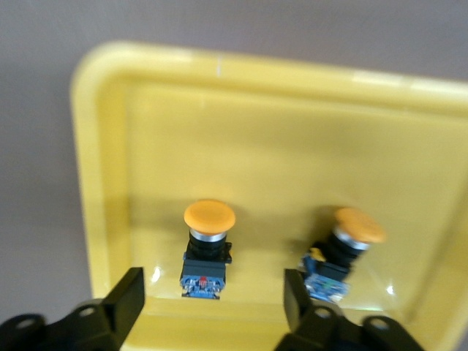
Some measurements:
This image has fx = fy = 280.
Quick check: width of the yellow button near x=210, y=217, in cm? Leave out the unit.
3.9
